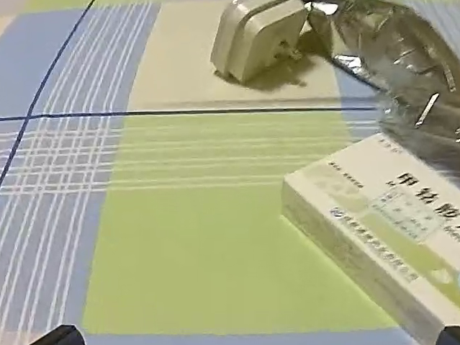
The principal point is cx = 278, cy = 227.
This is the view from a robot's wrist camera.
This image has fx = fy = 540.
Measured from the camera, what are the coordinates of the white charger plug along x right, y down, z forward? Please use centimeters. 0.0, -10.2, 33.4
